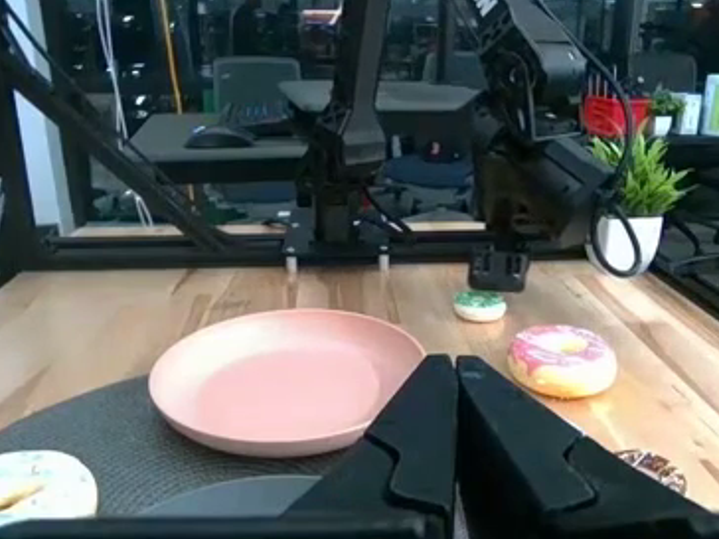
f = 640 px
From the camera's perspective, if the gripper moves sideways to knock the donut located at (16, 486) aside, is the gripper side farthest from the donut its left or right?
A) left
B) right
B
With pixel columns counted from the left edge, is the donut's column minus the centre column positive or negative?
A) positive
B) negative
B
